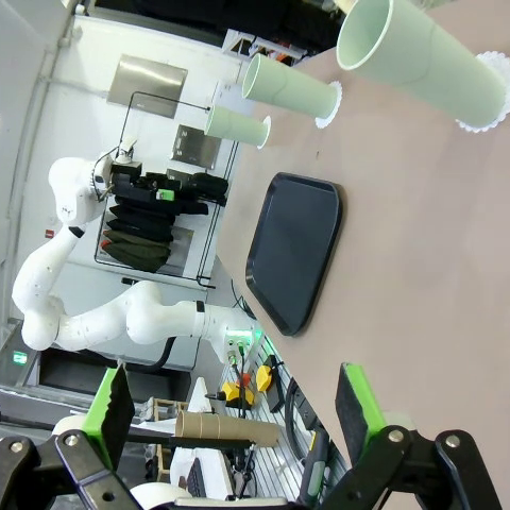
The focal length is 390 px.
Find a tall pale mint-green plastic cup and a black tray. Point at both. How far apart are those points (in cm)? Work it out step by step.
Tall pale mint-green plastic cup: at (390, 43), depth ≈ 24.1 cm
Black tray: at (299, 225), depth ≈ 68.9 cm
Gap across the image ≈ 10.0 cm
Depth gap = 68.9 - 24.1 = 44.8 cm
Distance = √(gap across the image² + depth gap²) = √(10.0² + 44.8²) = 45.9 cm
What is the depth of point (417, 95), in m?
0.294
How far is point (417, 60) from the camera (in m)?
0.251
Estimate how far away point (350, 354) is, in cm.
47.3
